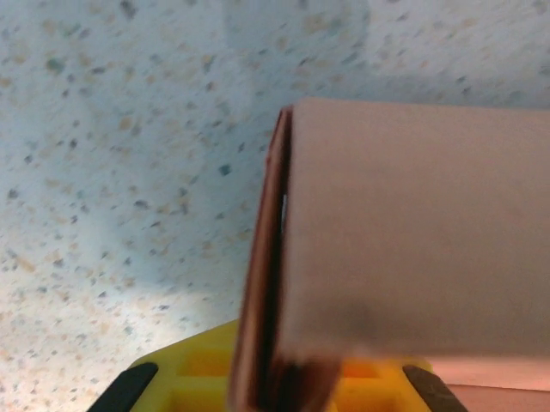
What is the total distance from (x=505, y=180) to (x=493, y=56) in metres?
0.028

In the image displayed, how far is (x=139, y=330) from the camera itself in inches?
4.38

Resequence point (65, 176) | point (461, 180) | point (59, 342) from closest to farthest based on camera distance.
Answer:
point (461, 180), point (65, 176), point (59, 342)

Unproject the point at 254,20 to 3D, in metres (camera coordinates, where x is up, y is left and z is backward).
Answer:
(0.039, 0.004, -0.070)

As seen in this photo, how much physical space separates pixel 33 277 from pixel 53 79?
0.207ft

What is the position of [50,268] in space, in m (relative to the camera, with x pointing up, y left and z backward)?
(-0.019, 0.069, -0.102)

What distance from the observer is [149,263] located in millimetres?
99

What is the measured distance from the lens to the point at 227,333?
0.075 m

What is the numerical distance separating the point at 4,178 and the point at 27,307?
0.047 meters

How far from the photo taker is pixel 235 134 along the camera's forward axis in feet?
0.265

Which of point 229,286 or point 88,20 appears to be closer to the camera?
point 88,20

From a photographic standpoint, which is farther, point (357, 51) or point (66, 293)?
point (66, 293)

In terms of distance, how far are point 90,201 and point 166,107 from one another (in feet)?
0.115

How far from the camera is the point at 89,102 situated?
7.9 cm

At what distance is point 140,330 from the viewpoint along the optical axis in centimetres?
11.1

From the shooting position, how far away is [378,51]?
7.1cm

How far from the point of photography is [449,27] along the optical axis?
0.226ft

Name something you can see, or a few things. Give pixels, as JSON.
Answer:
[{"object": "paper box", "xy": [412, 232]}]
